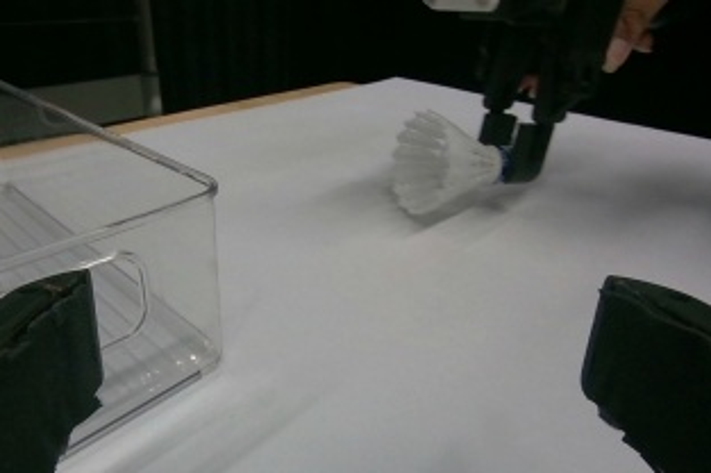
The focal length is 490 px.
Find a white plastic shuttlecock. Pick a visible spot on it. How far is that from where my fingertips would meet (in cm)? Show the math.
Where the fingertips would meet: pixel (337, 306), depth ≈ 11.4 cm
White plastic shuttlecock: pixel (444, 164), depth ≈ 30.5 cm
Ahead = object depth - fingertip depth = 30.5 - 11.4 = 19.1 cm
Right of the fingertips ≈ 8.2 cm
Down from the fingertips ≈ -7.5 cm
Straight-line distance = √(ahead² + right² + down²) = √(19.1² + 8.2² + (-7.5)²) = 22.1 cm
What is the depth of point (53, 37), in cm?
145.4
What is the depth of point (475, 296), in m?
0.257
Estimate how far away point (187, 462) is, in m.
0.168
